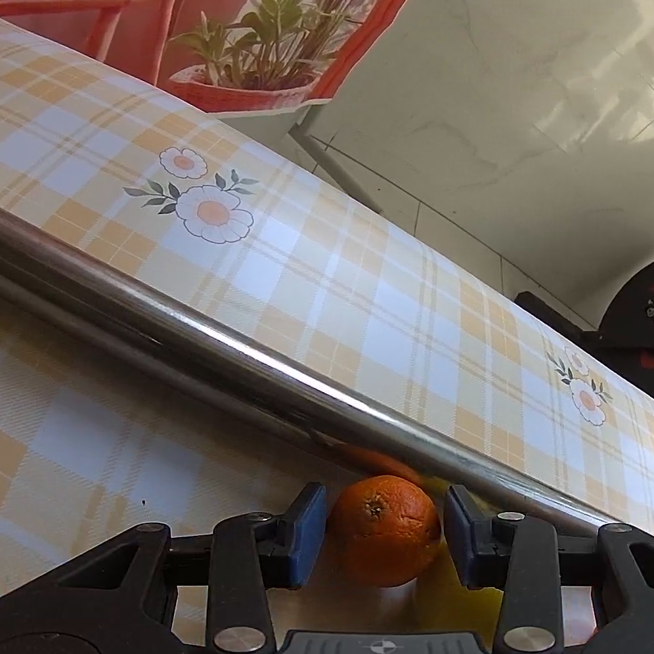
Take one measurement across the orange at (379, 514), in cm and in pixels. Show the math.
True size ≈ 3.8 cm
Opposite edges: (365, 478), (407, 583)
Size in pixels = √((407 - 365)² + (583 - 478)²) = 113 px
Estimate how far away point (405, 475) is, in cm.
18.0
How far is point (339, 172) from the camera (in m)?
1.12
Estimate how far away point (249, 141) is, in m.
0.27
